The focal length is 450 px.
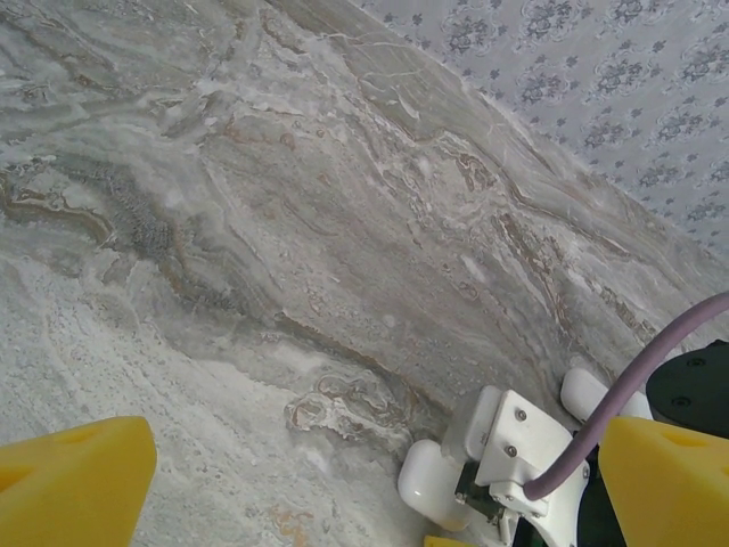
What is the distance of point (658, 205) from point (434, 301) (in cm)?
50.6

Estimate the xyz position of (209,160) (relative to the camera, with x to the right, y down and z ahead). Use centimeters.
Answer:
(-11.7, -8.3, 32.4)

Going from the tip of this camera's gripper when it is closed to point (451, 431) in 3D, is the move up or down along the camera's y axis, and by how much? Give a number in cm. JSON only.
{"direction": "down", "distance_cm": 4.8}

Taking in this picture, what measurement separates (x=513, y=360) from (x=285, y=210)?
23.7 centimetres

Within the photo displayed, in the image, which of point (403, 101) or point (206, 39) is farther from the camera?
point (403, 101)

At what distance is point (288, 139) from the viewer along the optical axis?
368 millimetres

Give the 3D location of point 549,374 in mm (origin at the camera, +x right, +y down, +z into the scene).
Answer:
(167, 93, 415)

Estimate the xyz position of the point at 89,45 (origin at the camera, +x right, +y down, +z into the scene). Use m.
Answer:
(-0.198, -0.161, 0.311)

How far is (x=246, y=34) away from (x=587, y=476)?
1.367 feet

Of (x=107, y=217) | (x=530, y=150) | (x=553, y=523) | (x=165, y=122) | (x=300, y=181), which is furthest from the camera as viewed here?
(x=530, y=150)

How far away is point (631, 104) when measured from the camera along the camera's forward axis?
0.548 meters

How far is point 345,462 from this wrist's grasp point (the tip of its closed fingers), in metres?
0.216

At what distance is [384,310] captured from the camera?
350 millimetres

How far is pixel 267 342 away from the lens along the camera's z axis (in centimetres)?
29.4

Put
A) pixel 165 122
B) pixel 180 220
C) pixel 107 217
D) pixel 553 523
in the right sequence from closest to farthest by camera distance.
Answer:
pixel 553 523 → pixel 107 217 → pixel 180 220 → pixel 165 122

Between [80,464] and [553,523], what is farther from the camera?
[553,523]

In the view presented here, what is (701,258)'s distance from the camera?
681mm

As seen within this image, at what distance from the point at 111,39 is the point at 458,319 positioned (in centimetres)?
34.4

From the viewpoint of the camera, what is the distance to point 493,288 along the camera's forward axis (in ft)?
1.384

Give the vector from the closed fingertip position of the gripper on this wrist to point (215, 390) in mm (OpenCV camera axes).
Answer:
(-94, 35, 175)

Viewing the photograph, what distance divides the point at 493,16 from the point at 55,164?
452 millimetres

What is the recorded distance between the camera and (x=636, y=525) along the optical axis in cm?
8.3

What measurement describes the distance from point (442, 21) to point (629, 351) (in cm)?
42.7

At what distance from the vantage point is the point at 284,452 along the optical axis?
0.273 metres

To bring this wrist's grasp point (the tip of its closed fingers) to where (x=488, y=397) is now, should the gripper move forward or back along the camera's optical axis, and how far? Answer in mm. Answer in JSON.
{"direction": "forward", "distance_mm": 133}

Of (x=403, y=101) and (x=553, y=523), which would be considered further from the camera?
(x=403, y=101)

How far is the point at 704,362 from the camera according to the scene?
180mm
